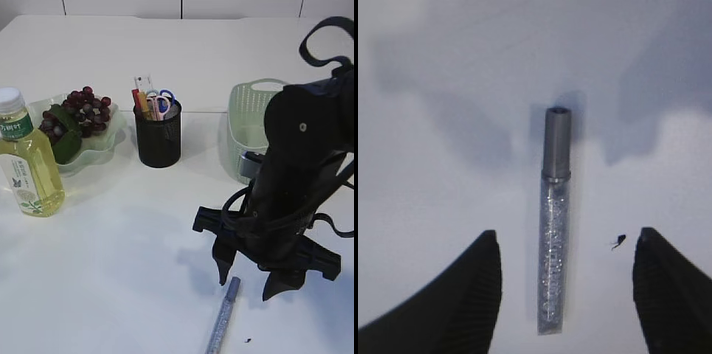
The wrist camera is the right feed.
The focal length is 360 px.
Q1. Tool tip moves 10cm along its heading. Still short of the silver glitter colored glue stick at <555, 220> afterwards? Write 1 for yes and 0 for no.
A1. 0

